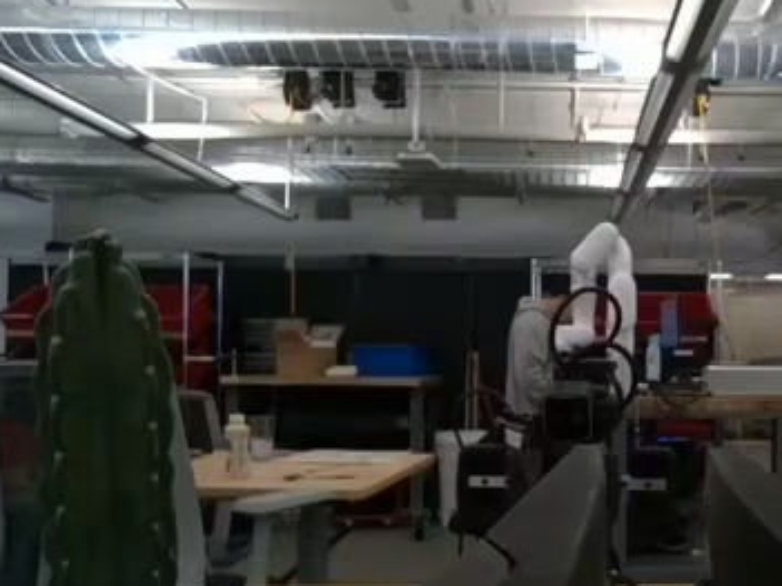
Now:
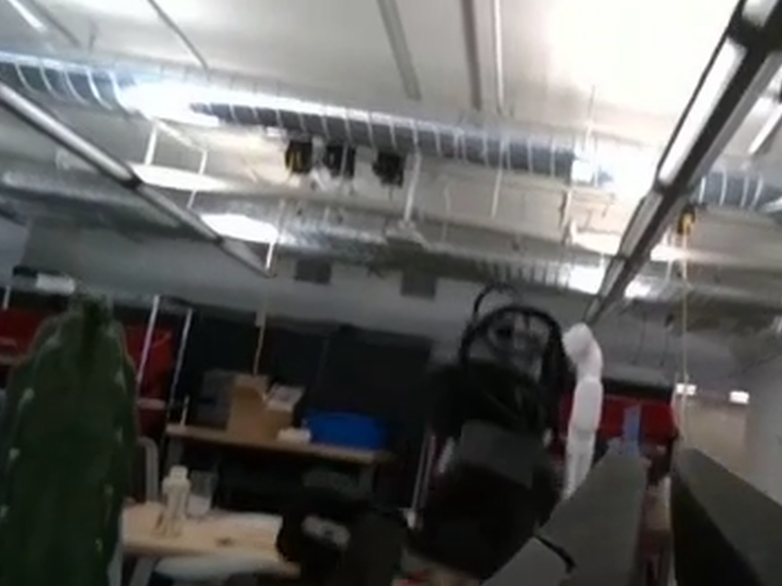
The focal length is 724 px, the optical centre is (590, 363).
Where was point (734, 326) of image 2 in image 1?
[762, 205]
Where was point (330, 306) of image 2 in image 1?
[355, 240]
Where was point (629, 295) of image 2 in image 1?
[651, 187]
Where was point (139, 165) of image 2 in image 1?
[142, 124]
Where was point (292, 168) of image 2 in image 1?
[293, 104]
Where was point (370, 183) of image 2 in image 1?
[373, 108]
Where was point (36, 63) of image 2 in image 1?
[19, 30]
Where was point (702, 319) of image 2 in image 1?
[730, 202]
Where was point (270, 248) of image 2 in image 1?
[286, 189]
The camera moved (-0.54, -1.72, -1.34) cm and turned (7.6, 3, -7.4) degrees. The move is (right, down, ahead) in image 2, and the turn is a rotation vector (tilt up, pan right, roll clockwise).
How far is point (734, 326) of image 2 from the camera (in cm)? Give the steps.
Match in image 1: (762, 205)
Lens distortion: small
Without the rotation = (762, 205) rotated by (-7.6, -3, 7.4) degrees = (732, 325)
Disparity in x = 732 - 734 = -2 px, too small to triangulate
Depth by eye ≈ 507.2 cm
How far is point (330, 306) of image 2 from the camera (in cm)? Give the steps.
Match in image 1: (355, 240)
Lens distortion: small
Without the rotation = (355, 240) rotated by (-7.6, -3, 7.4) degrees = (328, 304)
Disparity in x = 328 - 330 = -2 px, too small to triangulate
Depth by eye ≈ 488.3 cm
